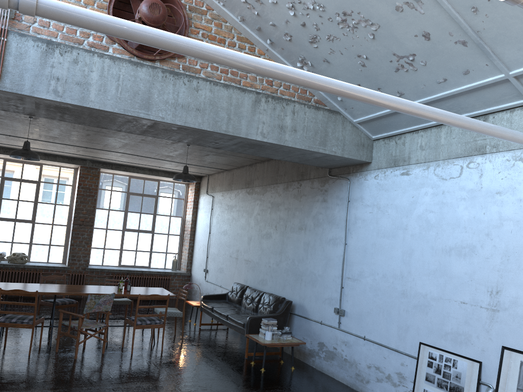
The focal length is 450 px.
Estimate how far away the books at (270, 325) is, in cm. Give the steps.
Opposite edges: (260, 324), (277, 325)
Real size ≈ 28.2 cm
Size in pixels = sqrt((277 - 260)^2 + (325 - 324)^2) = 17 px
Distance = focal length * real size / size in pixels = 450 * 28.2 / 17 = 746.5 cm
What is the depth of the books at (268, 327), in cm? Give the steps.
Opposite edges: (260, 327), (277, 328)
Real size ≈ 27.6 cm
Size in pixels = sqrt((277 - 260)^2 + (328 - 327)^2) = 17 px
Distance = focal length * real size / size in pixels = 450 * 27.6 / 17 = 730.6 cm
